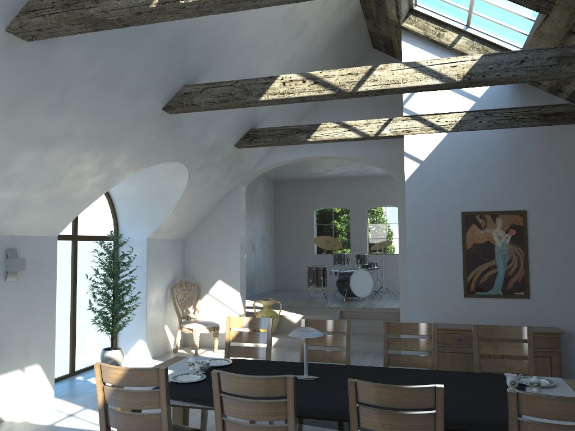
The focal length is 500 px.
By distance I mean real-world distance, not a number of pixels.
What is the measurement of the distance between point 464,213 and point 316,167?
17.9 ft

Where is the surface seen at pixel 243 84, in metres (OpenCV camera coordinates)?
(-0.43, -1.29, 4.91)

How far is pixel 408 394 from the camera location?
240 centimetres

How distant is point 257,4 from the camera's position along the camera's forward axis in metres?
2.91

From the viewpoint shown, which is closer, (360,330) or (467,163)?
(467,163)

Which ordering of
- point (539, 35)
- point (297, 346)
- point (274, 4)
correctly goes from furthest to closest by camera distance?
point (297, 346)
point (539, 35)
point (274, 4)

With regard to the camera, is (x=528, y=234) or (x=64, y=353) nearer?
(x=528, y=234)

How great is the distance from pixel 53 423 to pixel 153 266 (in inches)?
120

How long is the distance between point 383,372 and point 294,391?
1.28 m

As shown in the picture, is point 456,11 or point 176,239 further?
point 176,239

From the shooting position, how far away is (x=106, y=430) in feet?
9.63

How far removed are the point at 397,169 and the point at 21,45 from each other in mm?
5512

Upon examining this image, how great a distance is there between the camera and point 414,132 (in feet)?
20.9

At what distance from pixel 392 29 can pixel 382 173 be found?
5915 mm

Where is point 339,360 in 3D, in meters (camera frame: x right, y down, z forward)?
(0.46, 1.29, 4.46)

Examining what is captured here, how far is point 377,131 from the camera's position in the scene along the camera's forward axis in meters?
6.51

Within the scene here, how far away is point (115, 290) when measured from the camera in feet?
21.8

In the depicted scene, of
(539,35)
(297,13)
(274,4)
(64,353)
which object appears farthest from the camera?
(64,353)

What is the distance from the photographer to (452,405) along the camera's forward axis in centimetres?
291

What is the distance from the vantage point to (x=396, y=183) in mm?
12707

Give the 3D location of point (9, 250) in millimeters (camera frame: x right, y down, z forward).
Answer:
(-2773, 344, 4962)

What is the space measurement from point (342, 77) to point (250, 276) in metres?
7.63

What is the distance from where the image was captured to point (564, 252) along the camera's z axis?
581 cm
